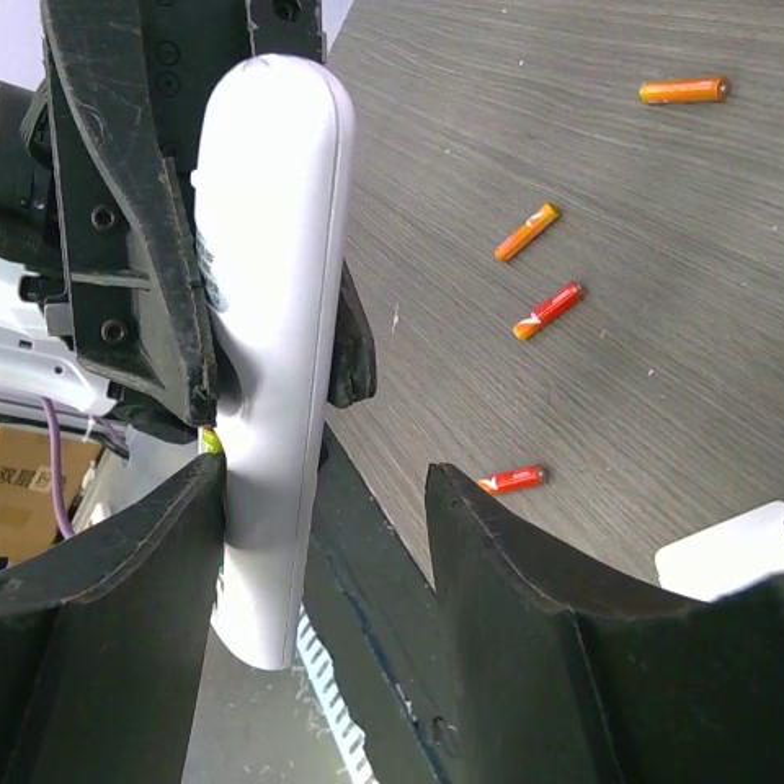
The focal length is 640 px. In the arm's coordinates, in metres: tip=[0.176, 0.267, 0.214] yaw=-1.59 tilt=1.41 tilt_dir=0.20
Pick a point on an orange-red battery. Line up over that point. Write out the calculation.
Orange-red battery: pixel (569, 294)
Going straight down, the gripper lands at: (709, 559)
Gap right in the image ≈ -0.036 m
Gap up in the image ≈ 0.140 m
Image right, in the arm's axes = (cos(yaw), sin(yaw)) = (cos(-1.59), sin(-1.59)) = (-0.019, -1.000)
Image up, in the arm's axes = (-sin(yaw), cos(yaw)) = (1.000, -0.019)
Move = gap right × image right + gap up × image up = -0.036 × (-0.019, -1.000) + 0.140 × (1.000, -0.019) = (0.141, 0.033) m
New position = tip + move = (0.176, 0.267) + (0.141, 0.033) = (0.317, 0.300) m
Distance to move = √(0.141² + 0.033²) = 0.145 m
Lined up before the move (within 0.02 m)? 0.145 ≥ 0.02, so no
